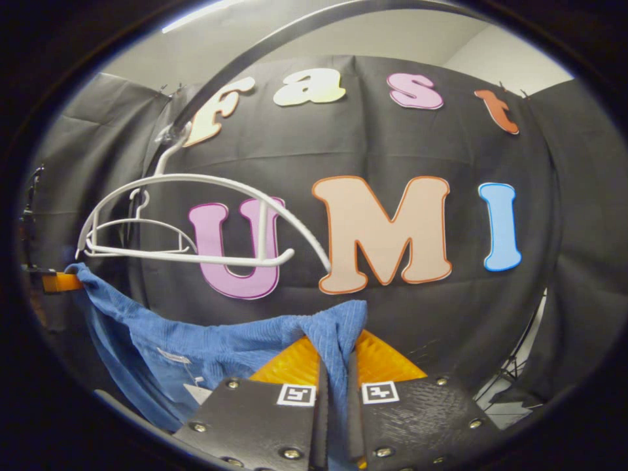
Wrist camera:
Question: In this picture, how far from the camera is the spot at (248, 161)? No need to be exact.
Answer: About 51 cm.

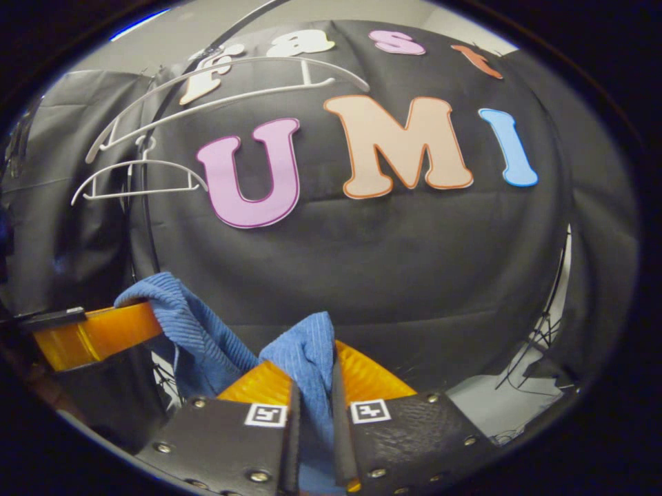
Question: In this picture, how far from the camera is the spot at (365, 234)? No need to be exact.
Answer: About 50 cm.

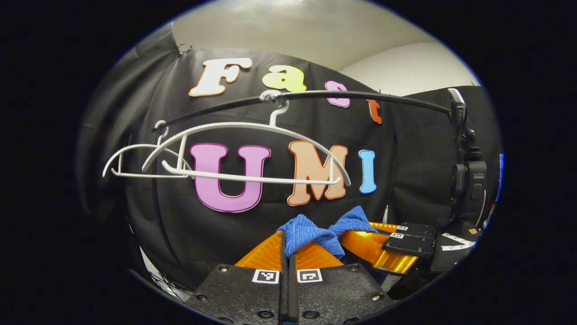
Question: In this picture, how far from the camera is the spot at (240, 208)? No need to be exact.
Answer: About 48 cm.

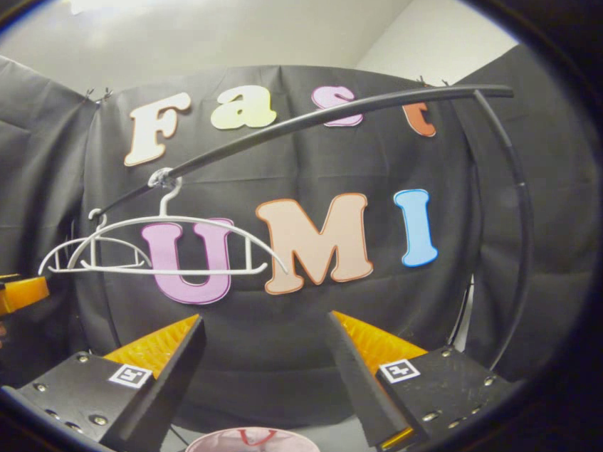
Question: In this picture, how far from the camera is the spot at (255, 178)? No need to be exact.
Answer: About 66 cm.

